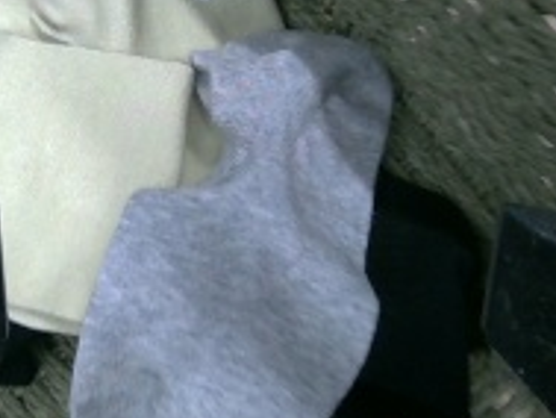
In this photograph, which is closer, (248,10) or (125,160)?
(125,160)

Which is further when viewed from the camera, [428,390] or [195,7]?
[195,7]

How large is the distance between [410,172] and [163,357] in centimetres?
10.6

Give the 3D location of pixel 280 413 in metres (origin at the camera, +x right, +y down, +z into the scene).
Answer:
(0.000, 0.055, 0.173)

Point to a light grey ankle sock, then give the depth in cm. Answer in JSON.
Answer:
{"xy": [236, 331], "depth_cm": 16.9}

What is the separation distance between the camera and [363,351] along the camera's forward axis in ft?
0.560

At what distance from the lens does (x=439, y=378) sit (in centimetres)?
17.3

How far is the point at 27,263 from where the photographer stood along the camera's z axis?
17.5cm

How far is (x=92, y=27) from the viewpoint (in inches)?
7.13

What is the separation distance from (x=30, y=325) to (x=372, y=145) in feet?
0.375

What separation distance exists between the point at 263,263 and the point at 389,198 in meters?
0.057

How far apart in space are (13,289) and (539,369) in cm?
13.8

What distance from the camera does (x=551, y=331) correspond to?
8.9cm

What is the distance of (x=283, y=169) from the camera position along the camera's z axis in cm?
16.9

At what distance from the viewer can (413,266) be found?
0.586 ft

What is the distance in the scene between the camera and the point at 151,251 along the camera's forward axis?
6.38 inches

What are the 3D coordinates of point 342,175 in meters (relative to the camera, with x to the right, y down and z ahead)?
(0.018, -0.010, 0.192)

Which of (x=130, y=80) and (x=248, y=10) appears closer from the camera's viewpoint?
(x=130, y=80)

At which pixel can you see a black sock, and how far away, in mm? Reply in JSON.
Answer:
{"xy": [413, 316], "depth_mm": 174}
